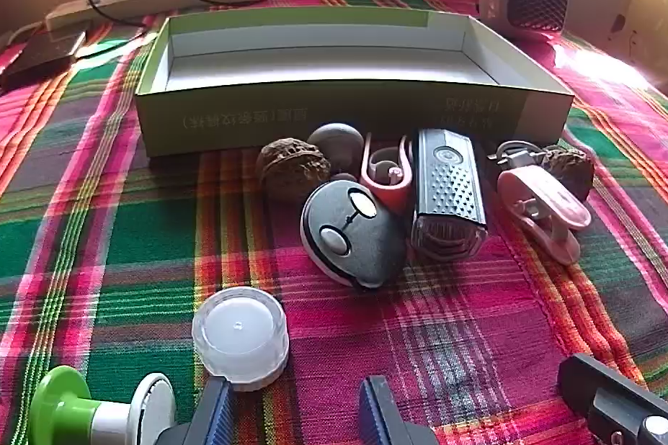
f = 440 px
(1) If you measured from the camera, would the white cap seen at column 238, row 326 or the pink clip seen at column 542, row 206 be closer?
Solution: The white cap.
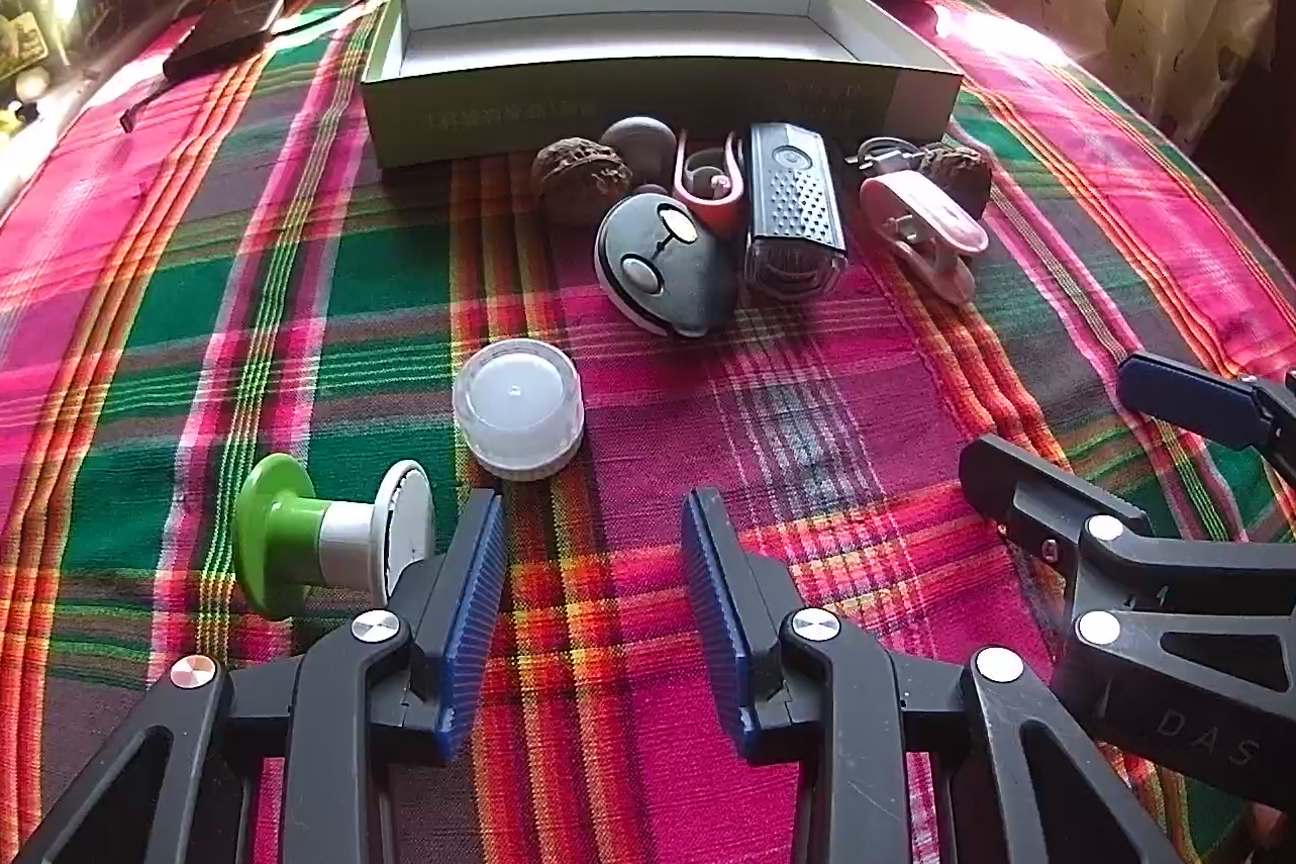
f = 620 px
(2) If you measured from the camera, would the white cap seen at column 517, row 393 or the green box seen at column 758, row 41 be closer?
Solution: The white cap.
